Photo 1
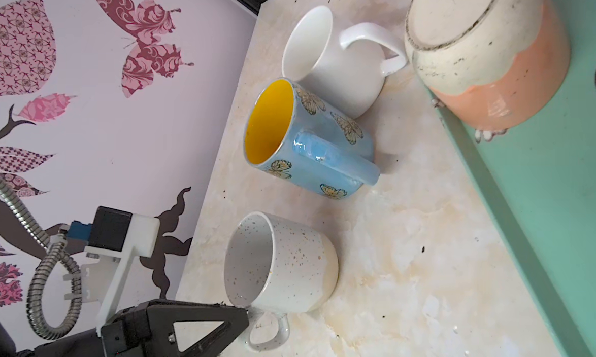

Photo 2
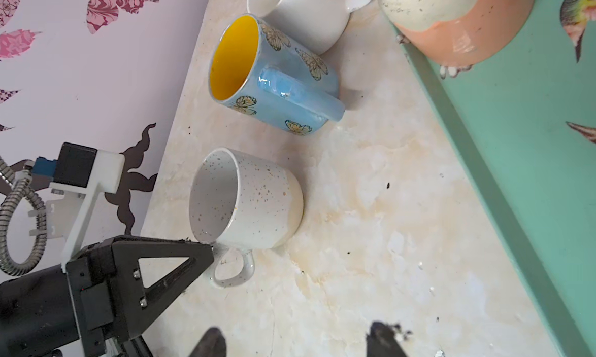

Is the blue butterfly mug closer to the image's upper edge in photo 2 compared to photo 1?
Yes.
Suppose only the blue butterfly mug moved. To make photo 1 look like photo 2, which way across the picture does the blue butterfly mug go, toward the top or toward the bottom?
Toward the top.
